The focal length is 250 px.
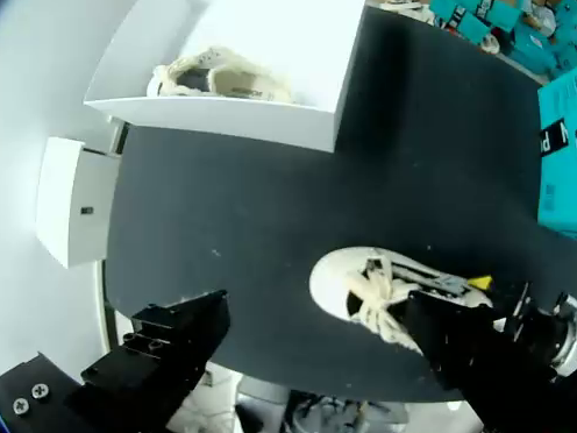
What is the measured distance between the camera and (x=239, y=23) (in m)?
0.342

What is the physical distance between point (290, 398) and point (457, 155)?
1.158m

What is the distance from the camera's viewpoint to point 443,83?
29.2 cm

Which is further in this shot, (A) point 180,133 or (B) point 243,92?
(A) point 180,133

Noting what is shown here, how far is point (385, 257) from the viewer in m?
0.269

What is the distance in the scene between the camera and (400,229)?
12.25 inches

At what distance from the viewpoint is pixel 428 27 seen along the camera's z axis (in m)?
0.289

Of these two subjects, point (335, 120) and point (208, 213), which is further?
point (208, 213)

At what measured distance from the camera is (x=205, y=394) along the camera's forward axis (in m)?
1.200

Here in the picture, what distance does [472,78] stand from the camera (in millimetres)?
281

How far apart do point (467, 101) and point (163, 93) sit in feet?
1.549

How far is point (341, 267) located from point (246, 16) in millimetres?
455

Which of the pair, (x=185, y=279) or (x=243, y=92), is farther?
(x=185, y=279)

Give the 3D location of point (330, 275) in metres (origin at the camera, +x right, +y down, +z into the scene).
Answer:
(0.050, 0.070, 0.285)

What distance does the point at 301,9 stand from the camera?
0.321 meters

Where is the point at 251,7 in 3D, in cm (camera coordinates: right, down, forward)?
(-8.4, -39.1, 33.7)

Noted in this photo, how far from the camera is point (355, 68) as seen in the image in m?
0.316

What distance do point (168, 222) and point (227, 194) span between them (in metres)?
0.118

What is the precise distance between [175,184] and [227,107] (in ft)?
0.642

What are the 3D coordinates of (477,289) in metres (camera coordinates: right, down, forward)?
(0.255, 0.103, 0.253)

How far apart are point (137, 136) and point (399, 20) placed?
20.43 inches
